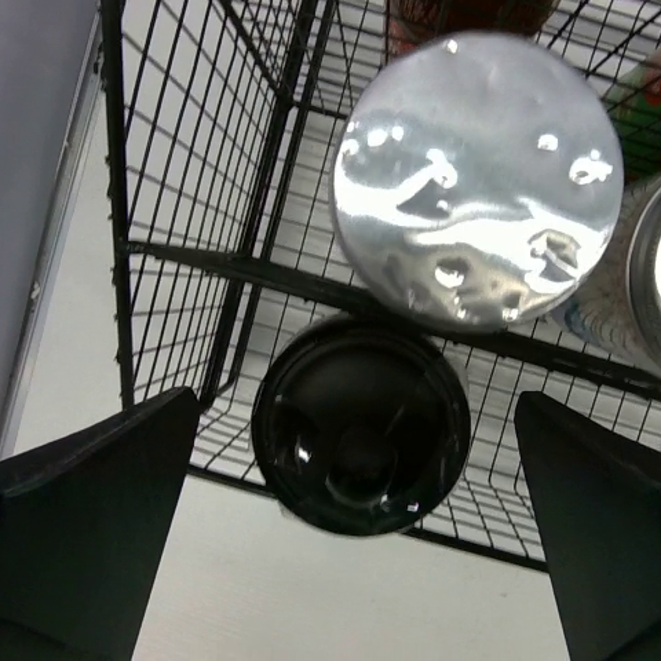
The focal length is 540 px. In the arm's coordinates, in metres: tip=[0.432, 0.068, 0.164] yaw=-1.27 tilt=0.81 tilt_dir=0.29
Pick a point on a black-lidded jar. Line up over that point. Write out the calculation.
Black-lidded jar: pixel (361, 424)
Where the gripper would land: (355, 400)
Offset right in the picture ≈ 0.001 m
Offset up in the picture ≈ -0.006 m
Picture right, in the arm's axes = (cos(yaw), sin(yaw)) = (cos(-1.27), sin(-1.27)) = (0.296, -0.955)
Picture up, in the arm's axes = (-sin(yaw), cos(yaw)) = (0.955, 0.296)
Move = offset right × picture right + offset up × picture up = 0.001 × (0.296, -0.955) + (-0.006) × (0.955, 0.296) = (-0.005, -0.003) m
Target = tip + move = (0.432, 0.068) + (-0.005, -0.003) = (0.427, 0.065) m
Distance to move = √((-0.005)² + (-0.003)²) = 0.006 m
Lined up already (within 0.02 m)? 0.006 < 0.02, so yes
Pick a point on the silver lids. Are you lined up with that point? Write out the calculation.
Silver lids: pixel (478, 179)
Where the gripper would land: (355, 400)
Offset right in the picture ≈ 0.024 m
Offset up in the picture ≈ 0.051 m
Picture right, in the arm's axes = (cos(yaw), sin(yaw)) = (cos(-1.27), sin(-1.27)) = (0.296, -0.955)
Picture up, in the arm's axes = (-sin(yaw), cos(yaw)) = (0.955, 0.296)
Move = offset right × picture right + offset up × picture up = 0.024 × (0.296, -0.955) + 0.051 × (0.955, 0.296) = (0.056, -0.008) m
Target = tip + move = (0.432, 0.068) + (0.056, -0.008) = (0.488, 0.060) m
Distance to move = √(0.056² + (-0.008)²) = 0.057 m
Lined up (within 0.02 m)? 0.057 ≥ 0.02, so no
